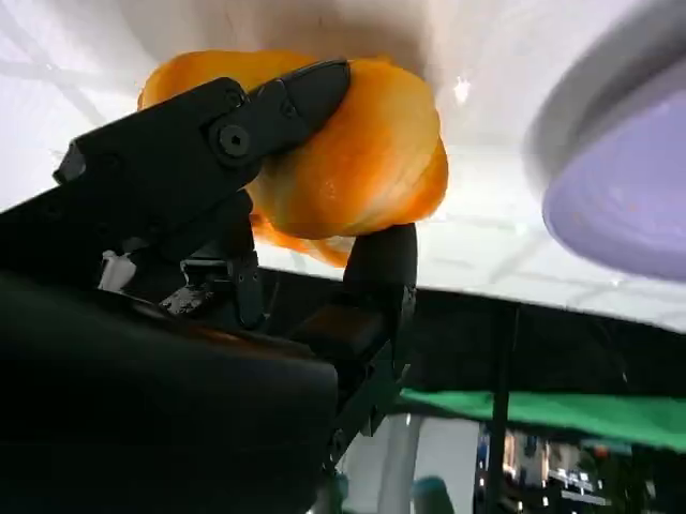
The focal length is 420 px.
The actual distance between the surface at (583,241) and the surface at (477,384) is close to fifty-eight centimetres.
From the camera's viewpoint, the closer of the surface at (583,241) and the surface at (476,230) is the surface at (583,241).
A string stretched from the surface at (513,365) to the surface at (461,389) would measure ten centimetres.
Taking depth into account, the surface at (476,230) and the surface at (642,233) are nine centimetres apart.
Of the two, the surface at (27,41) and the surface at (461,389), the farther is the surface at (461,389).
